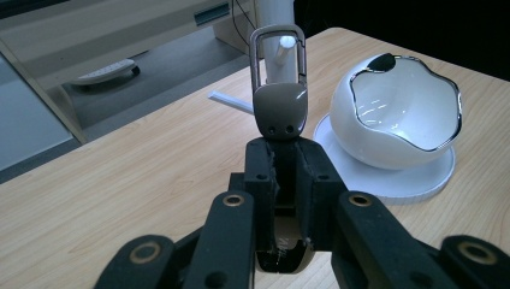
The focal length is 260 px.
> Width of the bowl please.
122 mm
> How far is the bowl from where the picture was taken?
332 mm
